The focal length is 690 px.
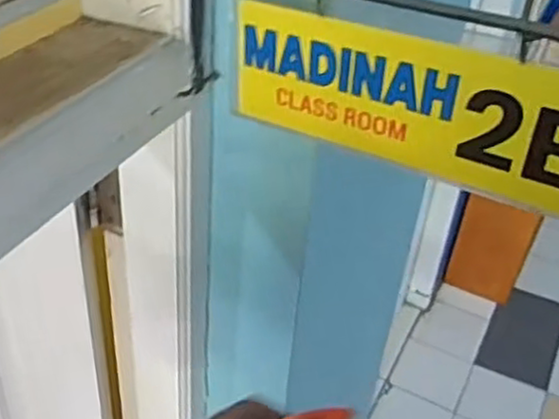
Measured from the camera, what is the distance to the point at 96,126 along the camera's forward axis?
0.48m

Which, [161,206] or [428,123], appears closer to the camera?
[428,123]

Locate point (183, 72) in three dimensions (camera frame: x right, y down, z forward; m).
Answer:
(-0.078, -0.112, 0.564)

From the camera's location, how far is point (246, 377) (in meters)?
0.81

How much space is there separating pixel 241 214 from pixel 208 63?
0.16 meters

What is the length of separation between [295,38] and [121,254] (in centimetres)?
32.8

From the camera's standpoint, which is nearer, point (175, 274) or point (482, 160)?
point (482, 160)

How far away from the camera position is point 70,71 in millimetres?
479

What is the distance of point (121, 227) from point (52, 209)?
0.824ft

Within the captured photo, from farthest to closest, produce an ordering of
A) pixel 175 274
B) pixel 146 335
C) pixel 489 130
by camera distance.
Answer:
1. pixel 146 335
2. pixel 175 274
3. pixel 489 130

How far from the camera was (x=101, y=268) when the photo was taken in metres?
0.76

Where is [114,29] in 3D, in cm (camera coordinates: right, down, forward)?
(-13.4, -14.6, 55.7)

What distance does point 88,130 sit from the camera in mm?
471

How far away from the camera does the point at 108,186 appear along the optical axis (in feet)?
2.32

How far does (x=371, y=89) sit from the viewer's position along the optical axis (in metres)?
0.51

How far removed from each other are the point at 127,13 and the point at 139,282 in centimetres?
30.4

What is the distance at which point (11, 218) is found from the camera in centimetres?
42.2

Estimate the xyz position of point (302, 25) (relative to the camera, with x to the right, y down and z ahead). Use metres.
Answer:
(0.016, -0.135, 0.516)

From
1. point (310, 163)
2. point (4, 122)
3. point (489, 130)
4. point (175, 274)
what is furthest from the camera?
point (175, 274)

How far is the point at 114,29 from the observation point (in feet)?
1.83

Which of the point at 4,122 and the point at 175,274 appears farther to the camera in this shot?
the point at 175,274

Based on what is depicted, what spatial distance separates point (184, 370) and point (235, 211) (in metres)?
0.23

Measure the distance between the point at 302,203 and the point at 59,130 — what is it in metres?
0.27
